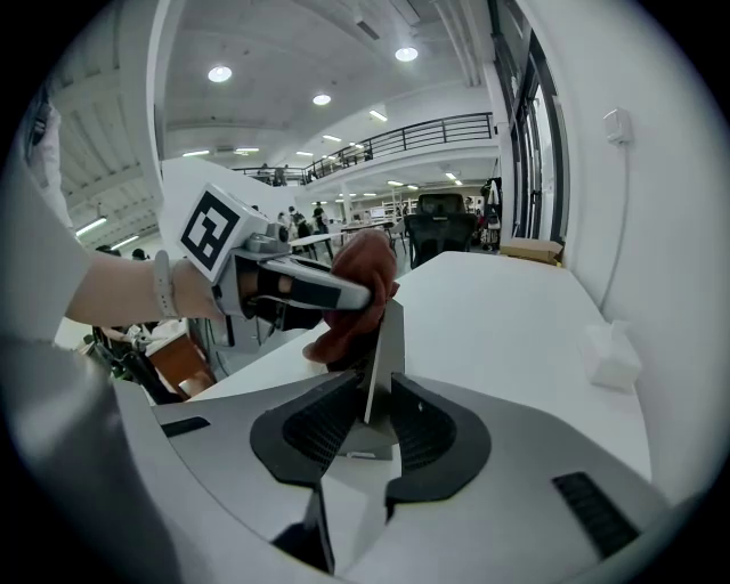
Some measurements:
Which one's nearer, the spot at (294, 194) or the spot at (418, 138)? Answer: the spot at (418, 138)
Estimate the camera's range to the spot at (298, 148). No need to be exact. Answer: approx. 4.5 m
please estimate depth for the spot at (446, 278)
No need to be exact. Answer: approx. 0.5 m
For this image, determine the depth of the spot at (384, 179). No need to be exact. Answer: approx. 5.0 m
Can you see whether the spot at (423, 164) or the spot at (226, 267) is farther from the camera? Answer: the spot at (423, 164)
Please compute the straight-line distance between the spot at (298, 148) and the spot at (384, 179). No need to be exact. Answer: approx. 3.1 m
